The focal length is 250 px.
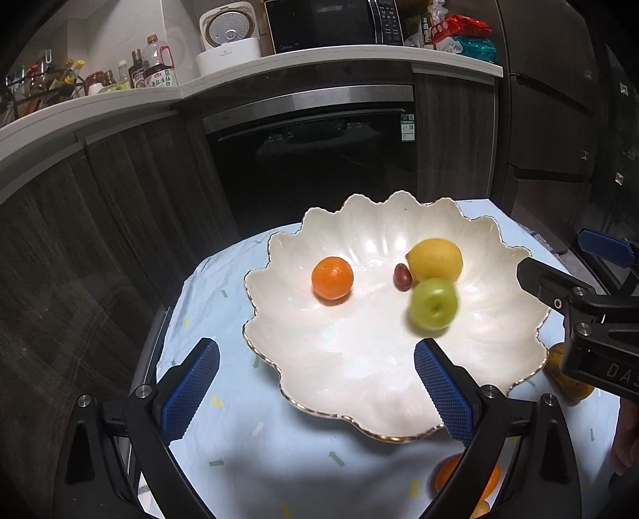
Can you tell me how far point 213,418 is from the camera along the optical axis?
0.18 meters

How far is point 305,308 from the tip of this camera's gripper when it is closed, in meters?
0.12

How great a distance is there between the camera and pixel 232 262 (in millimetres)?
351

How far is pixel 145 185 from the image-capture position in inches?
14.24

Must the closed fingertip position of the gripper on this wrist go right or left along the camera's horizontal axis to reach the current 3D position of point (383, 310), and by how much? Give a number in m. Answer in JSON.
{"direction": "right", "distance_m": 0.070}

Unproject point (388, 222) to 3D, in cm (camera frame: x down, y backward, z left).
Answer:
(-6.4, -30.8, -9.4)

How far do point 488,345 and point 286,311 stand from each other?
199mm

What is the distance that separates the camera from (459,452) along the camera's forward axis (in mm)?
130

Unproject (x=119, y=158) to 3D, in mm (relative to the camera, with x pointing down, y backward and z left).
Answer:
(-188, -278, 330)

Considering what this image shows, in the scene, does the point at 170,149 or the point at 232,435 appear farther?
the point at 170,149

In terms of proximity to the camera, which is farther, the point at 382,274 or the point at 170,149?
the point at 170,149

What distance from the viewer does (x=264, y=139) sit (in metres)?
0.58

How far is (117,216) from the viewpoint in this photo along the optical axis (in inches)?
11.19

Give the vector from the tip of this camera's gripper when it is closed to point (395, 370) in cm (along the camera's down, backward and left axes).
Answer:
(5.2, -6.3, -6.9)

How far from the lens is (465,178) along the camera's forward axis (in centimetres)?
69.3

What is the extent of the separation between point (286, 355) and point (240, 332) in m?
0.09

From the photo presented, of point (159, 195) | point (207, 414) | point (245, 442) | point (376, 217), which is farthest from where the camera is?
point (159, 195)

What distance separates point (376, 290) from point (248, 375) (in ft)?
0.53

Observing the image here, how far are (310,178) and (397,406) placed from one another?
2.102 feet

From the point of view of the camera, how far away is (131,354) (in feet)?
0.91

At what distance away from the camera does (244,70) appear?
431 millimetres

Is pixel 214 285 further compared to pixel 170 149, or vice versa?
pixel 170 149

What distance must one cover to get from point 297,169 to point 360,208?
420 millimetres

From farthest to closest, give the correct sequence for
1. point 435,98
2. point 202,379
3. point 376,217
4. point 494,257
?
point 435,98 > point 376,217 > point 494,257 > point 202,379

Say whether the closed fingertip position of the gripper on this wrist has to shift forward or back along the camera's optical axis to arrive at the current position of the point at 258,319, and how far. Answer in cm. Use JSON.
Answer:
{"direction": "forward", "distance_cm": 6.5}

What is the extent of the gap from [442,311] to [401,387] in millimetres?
75

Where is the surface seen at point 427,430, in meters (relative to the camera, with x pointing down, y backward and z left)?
(0.092, -0.110, -0.064)
